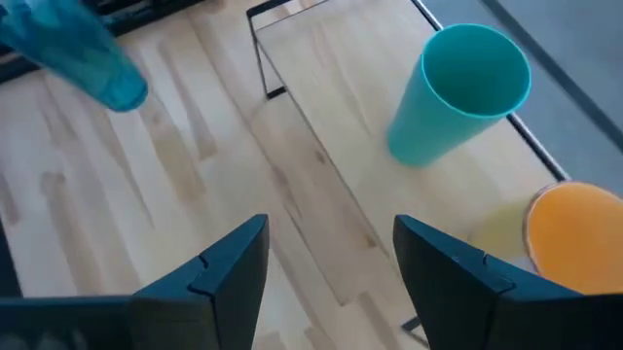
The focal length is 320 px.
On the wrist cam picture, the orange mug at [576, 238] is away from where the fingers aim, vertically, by 58 mm down.
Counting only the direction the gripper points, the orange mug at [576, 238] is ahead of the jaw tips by 87 mm.
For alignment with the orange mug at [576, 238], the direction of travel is right.
